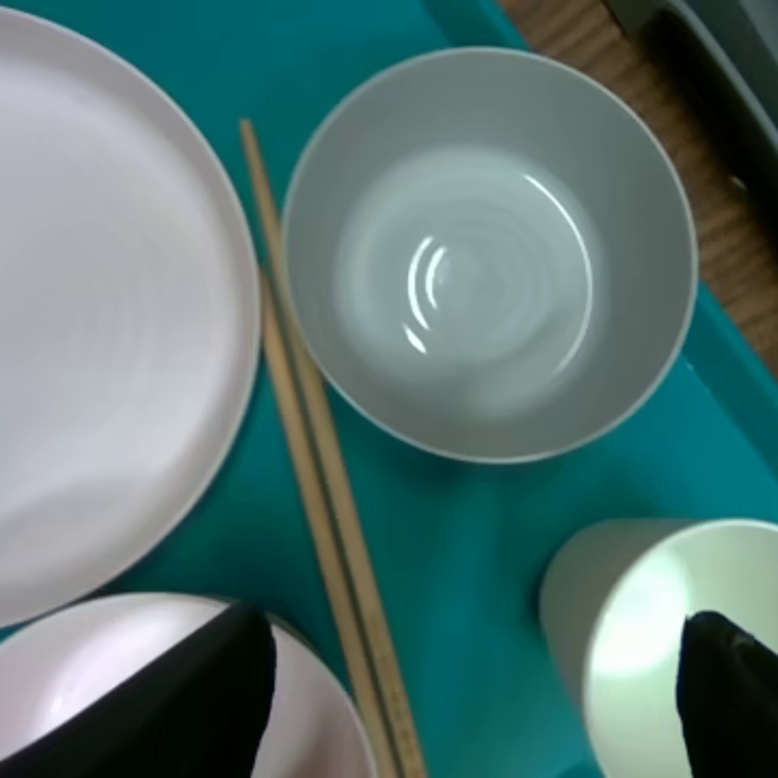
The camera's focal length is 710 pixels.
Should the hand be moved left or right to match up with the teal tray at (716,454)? That's right.
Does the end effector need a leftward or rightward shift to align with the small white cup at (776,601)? That's right.
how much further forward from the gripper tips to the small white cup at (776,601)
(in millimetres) About 71mm, forward only.
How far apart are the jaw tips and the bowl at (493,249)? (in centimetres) Roughly 16.5cm.
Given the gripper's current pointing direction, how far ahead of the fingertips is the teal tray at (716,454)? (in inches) Around 5.8in forward.
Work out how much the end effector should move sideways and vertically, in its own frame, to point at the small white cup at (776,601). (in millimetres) You'd move 79mm right and 60mm down.
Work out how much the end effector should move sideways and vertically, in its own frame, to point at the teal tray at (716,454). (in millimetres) Move 86mm right and 61mm down.
